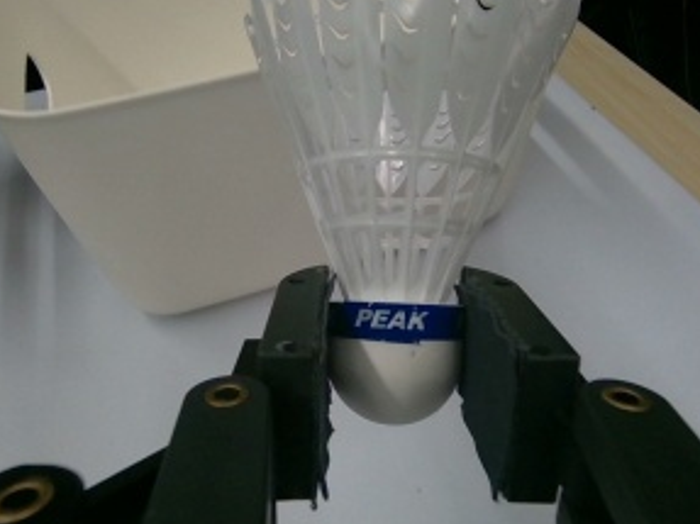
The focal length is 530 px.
Does the spot at (125,417) lie farther from the camera than the spot at (103,28)? Write 1 for yes and 0 for no. 0
Identify whichever of the spot at (345,508) and the shuttlecock at (410,162) lies farther from the camera. Answer in a sentence. I'd go with the spot at (345,508).
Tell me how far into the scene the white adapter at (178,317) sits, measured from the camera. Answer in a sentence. I can't see the white adapter here.
Checking: how far is the spot at (537,79) from my camera right now? Tell me briefly. Depth: 8.6 centimetres.
